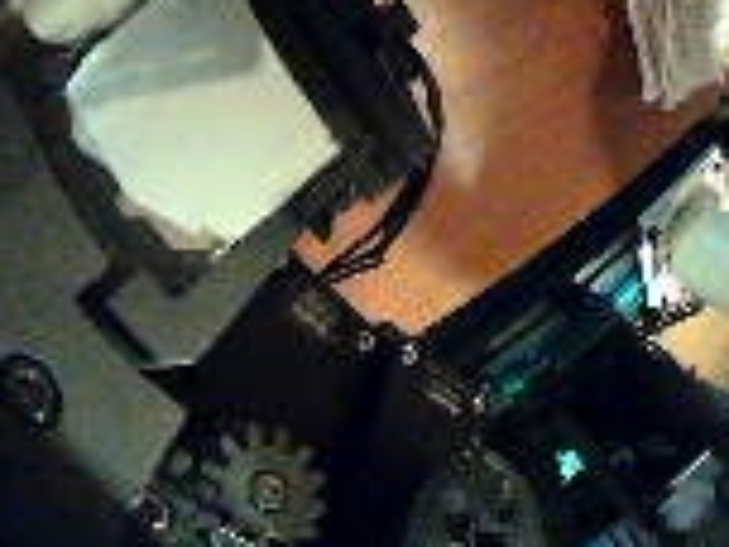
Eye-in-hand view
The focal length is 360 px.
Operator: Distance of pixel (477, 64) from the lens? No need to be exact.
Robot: Approx. 4 in.
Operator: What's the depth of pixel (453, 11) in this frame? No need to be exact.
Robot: Approx. 4 in.
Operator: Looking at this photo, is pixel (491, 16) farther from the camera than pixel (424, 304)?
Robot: Nope.
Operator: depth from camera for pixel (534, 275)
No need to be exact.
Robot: Approx. 12 in.
